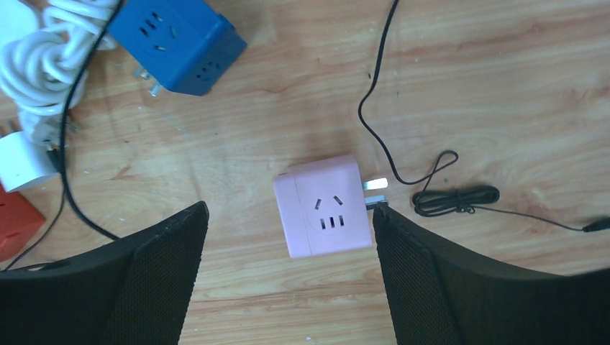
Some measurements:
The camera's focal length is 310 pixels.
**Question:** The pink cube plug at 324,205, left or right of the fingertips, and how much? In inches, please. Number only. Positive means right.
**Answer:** 0.8

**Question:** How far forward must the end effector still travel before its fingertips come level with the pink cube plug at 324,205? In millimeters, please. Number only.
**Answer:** 36

